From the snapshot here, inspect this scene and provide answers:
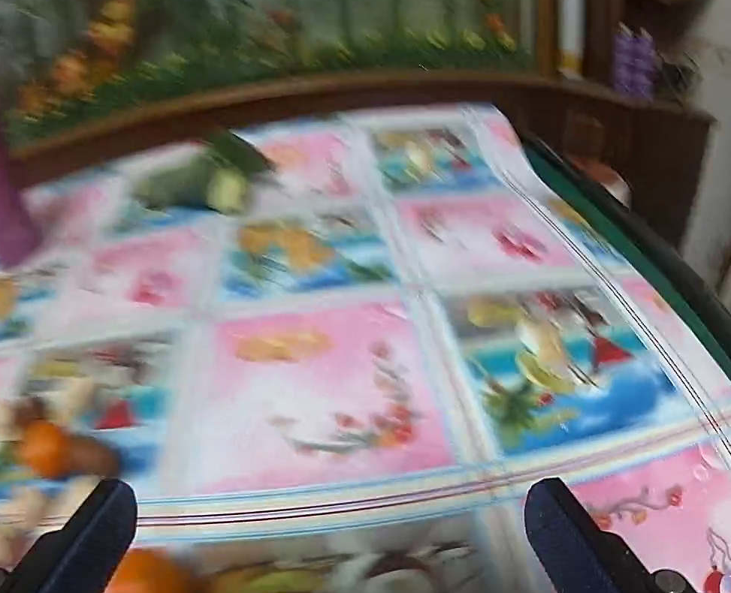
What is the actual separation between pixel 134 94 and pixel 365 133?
99.4 cm

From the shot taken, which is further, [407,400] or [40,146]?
[40,146]

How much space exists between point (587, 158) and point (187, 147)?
3.869 ft

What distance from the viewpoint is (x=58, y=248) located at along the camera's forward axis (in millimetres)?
417

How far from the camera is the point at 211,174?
412 mm

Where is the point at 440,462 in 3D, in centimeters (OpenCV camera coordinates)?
(3.5, 7.4, 19.8)

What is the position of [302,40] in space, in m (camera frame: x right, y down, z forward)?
(-0.161, -0.727, 1.156)

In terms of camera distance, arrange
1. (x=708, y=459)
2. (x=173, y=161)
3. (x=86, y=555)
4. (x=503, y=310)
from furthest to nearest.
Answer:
1. (x=173, y=161)
2. (x=503, y=310)
3. (x=708, y=459)
4. (x=86, y=555)

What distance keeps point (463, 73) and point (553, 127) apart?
1.052ft

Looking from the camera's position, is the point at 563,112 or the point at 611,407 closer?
the point at 611,407

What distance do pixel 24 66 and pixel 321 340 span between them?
1.47 metres

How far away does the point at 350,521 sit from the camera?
176 millimetres

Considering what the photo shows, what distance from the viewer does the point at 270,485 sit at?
19.1 centimetres

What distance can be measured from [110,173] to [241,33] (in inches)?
33.38

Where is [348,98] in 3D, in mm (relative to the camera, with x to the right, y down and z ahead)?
(-37, -542, 1184)

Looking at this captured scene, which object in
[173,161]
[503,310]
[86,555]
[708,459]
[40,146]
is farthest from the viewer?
[40,146]

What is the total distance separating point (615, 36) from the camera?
3.662 feet

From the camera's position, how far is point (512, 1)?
3.737 ft

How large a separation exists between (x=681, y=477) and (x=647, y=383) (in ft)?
0.21

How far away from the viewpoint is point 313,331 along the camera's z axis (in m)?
0.28

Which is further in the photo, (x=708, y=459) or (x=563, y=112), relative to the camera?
(x=563, y=112)

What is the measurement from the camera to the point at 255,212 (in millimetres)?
427

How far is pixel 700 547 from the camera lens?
145 mm
